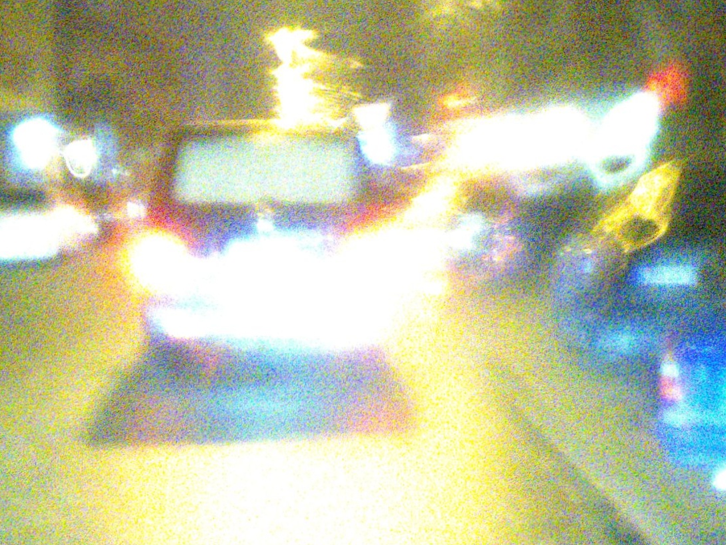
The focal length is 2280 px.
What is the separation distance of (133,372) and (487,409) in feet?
11.2

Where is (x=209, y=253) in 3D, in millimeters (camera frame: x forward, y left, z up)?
(16772, 1133, 141)

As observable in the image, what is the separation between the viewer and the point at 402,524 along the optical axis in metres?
10.0

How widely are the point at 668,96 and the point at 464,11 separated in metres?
8.49

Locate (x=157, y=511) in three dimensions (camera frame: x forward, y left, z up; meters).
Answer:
(10.36, 0.93, -1.07)

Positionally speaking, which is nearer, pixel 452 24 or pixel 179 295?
pixel 179 295

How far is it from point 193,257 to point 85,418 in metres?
2.63

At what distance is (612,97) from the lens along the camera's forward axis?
208ft

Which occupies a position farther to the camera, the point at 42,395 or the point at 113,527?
the point at 42,395

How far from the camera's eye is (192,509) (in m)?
10.3

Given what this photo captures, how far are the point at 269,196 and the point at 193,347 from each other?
4.06 ft

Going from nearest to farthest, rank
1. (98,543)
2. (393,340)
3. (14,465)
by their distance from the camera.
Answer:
(98,543)
(14,465)
(393,340)

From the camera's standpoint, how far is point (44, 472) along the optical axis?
11636 mm

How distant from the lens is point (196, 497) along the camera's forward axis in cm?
1078

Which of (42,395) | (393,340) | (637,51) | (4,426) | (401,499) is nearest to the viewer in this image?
(401,499)

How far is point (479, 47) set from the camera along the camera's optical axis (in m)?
64.8

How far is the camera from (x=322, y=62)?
213ft

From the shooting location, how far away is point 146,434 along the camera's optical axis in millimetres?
14086

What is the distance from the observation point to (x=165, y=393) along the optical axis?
1599cm

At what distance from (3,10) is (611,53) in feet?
52.7

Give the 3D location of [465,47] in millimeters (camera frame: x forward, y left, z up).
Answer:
(64804, -2890, 6354)

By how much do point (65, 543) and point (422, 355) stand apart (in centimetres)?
751

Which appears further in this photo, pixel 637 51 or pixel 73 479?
pixel 637 51
